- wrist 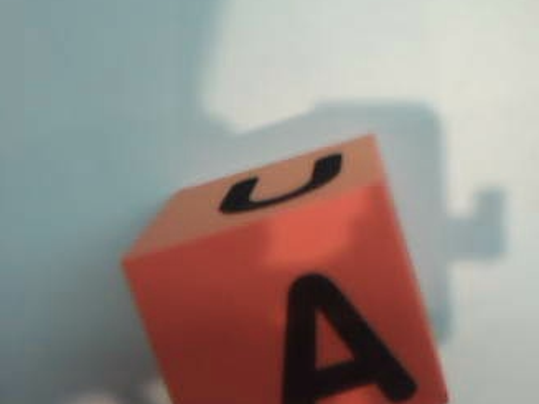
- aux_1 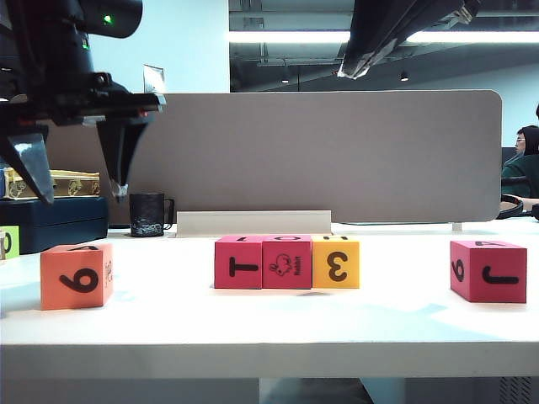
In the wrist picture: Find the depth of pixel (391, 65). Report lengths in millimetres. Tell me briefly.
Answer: Roughly 182mm.
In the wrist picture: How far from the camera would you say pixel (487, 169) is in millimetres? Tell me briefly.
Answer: Estimated at 186mm.
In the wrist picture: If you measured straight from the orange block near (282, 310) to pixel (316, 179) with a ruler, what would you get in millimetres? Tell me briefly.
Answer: 30mm or so.
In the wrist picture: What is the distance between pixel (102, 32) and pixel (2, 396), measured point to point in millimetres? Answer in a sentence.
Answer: I'd say 101mm.
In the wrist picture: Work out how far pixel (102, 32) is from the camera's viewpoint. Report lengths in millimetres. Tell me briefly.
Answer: Looks like 188mm.
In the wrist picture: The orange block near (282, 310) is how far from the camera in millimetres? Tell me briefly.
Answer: 148mm or so.
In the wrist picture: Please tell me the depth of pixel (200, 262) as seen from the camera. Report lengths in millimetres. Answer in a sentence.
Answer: Its depth is about 147mm.
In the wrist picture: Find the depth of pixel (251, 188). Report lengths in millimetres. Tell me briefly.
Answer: Approximately 173mm.
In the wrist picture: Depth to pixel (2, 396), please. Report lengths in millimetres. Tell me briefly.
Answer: 217mm from the camera.
